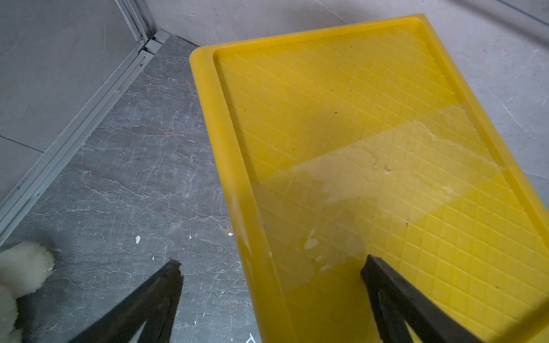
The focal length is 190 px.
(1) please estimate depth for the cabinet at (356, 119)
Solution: 11.7 cm from the camera.
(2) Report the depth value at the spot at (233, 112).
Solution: Maybe 10.4 cm.
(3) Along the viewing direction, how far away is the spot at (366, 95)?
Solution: 12.2 cm, roughly.
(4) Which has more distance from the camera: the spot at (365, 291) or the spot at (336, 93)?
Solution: The spot at (336, 93) is further away.
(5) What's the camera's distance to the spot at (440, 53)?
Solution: It's 13.3 cm away.
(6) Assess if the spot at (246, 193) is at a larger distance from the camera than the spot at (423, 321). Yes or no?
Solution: Yes
